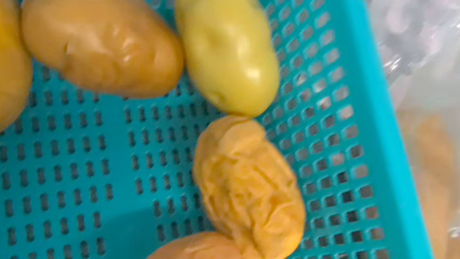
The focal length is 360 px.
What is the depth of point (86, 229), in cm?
21.9
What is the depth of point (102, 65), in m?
0.192
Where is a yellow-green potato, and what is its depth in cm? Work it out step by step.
Position in the image: (226, 33)
Endpoints: (183, 48), (269, 27)
Apparent size = √((269 - 183)² + (48 - 27)²) = 89 px
Real size ≈ 5.3 cm
Distance from the camera = focal length · real size / apparent size = 360 · 5.3 / 89 = 21.4 cm
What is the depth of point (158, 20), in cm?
21.5
